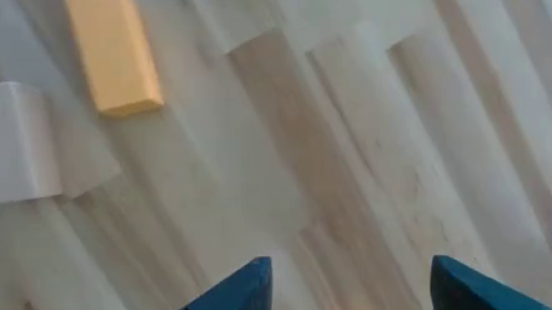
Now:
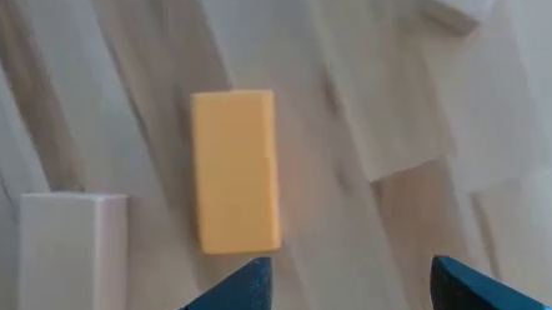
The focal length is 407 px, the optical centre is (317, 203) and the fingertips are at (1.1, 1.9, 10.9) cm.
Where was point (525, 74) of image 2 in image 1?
out of view
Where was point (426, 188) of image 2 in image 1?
[269, 51]
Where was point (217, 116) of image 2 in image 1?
[87, 9]
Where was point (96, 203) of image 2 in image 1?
[10, 86]
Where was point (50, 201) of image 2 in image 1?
out of view
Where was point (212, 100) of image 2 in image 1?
out of view
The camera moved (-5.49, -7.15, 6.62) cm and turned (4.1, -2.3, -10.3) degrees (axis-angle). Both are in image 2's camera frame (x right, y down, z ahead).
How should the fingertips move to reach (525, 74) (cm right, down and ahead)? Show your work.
Same point in image 1: out of view, so can't triangulate
Estimated depth ≈ 19.4 cm
Right of the camera = (x − centre x) × depth ÷ focal length = (525 − 317) × 19.4 ÷ 407 = 9.9 cm
Down from the camera = (y − centre y) × depth ÷ focal length = (74 − 203) × 19.4 ÷ 407 = -6.1 cm
From the fingertips = (right, down, depth) − fingertips = (9.9, -6.1, 19.4) − (1.1, 1.9, 10.9) = (8.8, -8.0, 8.5) cm
Between the fingers? no
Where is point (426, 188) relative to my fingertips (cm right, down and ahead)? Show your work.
Same point in image 1: (269, 51)
Lens distortion: small
Corrected for the turn = (269, 51) rotated by (-4.1, 2.3, 10.3) degrees = (311, 79)
Disparity in x = 311 − 426 = -115 px
Pixels from centre = 311 − 317 = -6 px
Depth = (focal length × move right − pixels from centre × move ahead) ÷ disparity = (407 × (-5.49) − (-6) × 6.62) ÷ (-115) = (-2234.43 − (-39.72)) ÷ (-115) = -2194.71 ÷ (-115) = 19.1 cm
Right of the camera = (x − centre x) × depth ÷ focal length = (426 − 317) × 19.1 ÷ 407 = 5.1 cm
Down from the camera = (y − centre y) × depth ÷ focal length = (188 − 203) × 19.1 ÷ 407 = -0.7 cm
From the fingertips = (right, down, depth) − fingertips = (5.1, -0.7, 19.1) − (1.1, 1.9, 10.9) = (4.0, -2.6, 8.2) cm
Between the fingers? no
